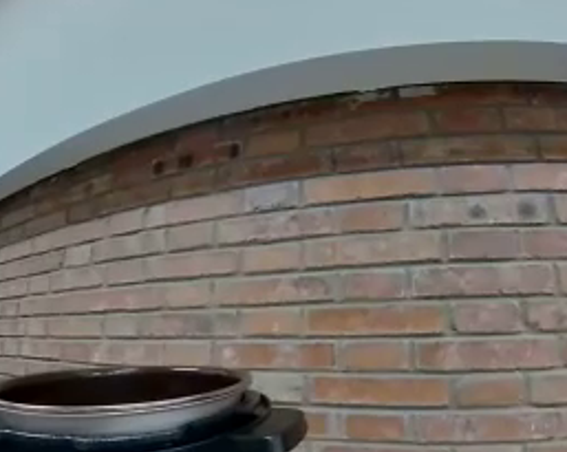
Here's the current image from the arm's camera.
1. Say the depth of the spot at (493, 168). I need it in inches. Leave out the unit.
19.7
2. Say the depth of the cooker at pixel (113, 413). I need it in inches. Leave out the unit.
6.1
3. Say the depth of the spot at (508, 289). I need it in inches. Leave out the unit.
17.2
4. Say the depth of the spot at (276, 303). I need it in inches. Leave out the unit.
22.4
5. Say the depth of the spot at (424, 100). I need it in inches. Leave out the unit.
22.9
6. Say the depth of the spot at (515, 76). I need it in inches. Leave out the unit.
19.1
